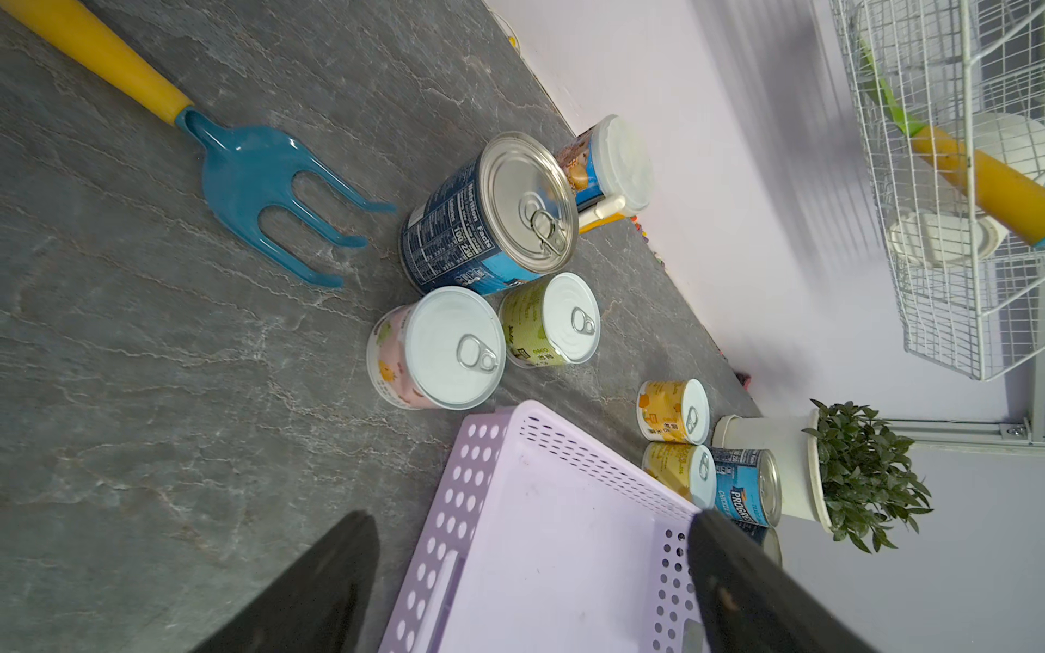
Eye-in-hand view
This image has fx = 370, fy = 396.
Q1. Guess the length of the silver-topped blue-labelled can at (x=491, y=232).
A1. 128 mm

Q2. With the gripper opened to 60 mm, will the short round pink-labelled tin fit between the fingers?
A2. no

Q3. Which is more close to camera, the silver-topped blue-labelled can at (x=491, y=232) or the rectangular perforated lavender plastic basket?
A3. the silver-topped blue-labelled can

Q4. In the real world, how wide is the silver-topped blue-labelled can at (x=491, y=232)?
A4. 79 mm

